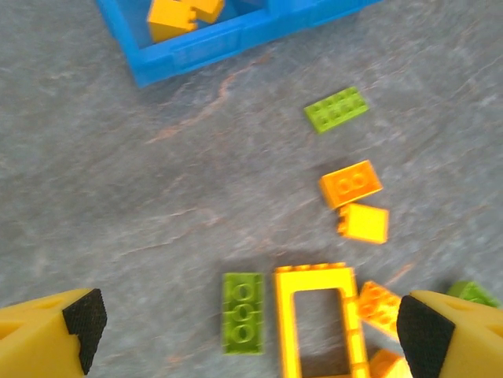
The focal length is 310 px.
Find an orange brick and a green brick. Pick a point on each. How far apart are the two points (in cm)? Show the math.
Orange brick: at (354, 183), depth ~ 29.6 cm
Green brick: at (344, 105), depth ~ 33.0 cm
Offset across the image ~ 8.3 cm
Depth offset = 33.0 - 29.6 = 3.4 cm
Straight-line distance = sqrt(offset across the image**2 + depth offset**2) = sqrt(8.3**2 + 3.4**2) = 9.0 cm
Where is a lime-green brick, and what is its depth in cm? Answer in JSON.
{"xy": [468, 290], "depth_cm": 27.7}
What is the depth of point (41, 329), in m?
0.067
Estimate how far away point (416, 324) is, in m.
0.084
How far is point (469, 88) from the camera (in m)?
0.363
